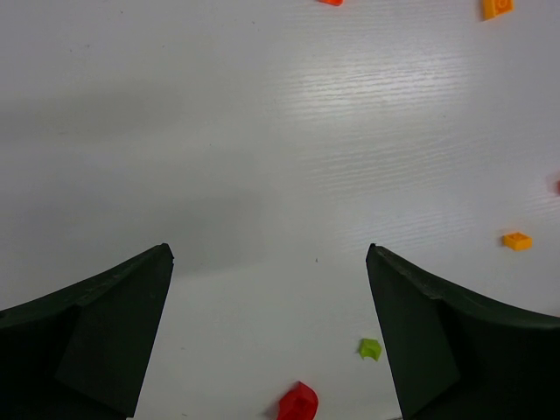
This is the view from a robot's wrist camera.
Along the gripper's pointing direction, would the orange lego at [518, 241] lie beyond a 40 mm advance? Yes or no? Yes.
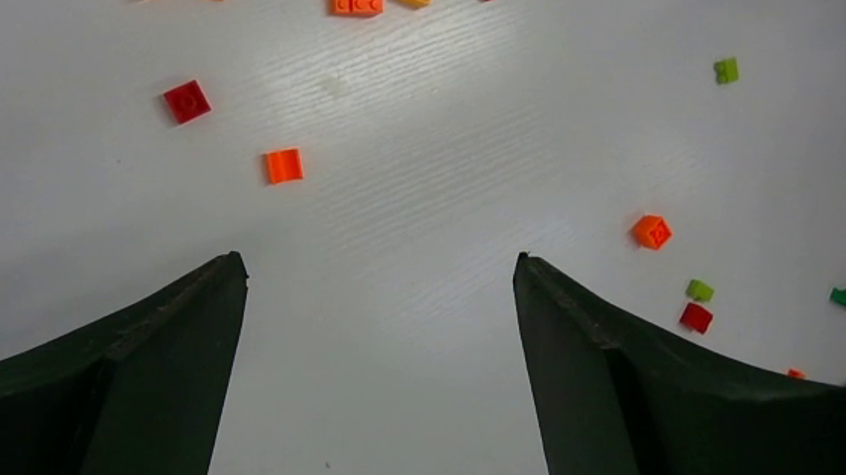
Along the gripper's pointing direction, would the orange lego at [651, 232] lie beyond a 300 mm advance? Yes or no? No.
